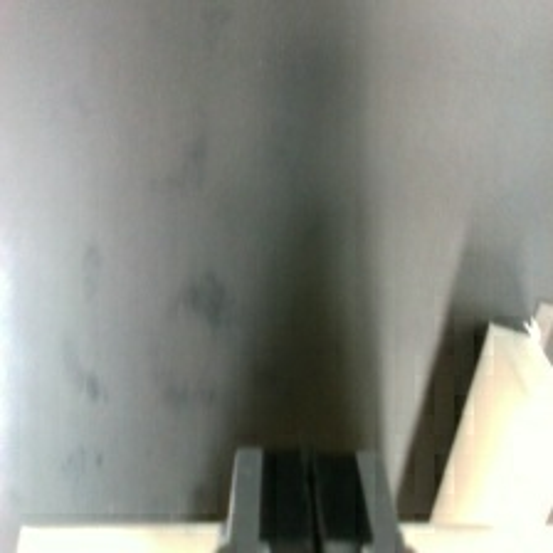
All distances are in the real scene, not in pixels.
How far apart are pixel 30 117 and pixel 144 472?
3.69 inches

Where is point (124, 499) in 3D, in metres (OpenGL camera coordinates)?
(-0.071, -0.059, -0.179)

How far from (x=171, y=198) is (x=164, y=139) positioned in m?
0.012

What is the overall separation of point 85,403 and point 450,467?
0.525 feet

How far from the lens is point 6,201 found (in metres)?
0.139

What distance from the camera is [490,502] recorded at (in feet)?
0.493

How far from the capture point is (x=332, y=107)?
0.133m

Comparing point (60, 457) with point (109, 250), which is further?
point (60, 457)

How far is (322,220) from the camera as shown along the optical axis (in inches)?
5.69

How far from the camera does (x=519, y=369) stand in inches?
5.70

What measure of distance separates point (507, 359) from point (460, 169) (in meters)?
0.045

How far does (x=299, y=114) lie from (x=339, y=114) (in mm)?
14

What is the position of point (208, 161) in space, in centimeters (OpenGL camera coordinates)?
(-2.5, 2.2, -13.7)

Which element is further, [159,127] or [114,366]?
[114,366]

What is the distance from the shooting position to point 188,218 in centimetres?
14.3

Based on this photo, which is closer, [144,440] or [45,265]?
[45,265]

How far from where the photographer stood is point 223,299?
152 millimetres

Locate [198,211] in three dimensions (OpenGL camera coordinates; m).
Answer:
(-0.030, 0.013, -0.142)

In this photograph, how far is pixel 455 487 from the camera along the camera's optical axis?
0.566 feet

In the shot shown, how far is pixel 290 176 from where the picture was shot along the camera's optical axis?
0.139 metres
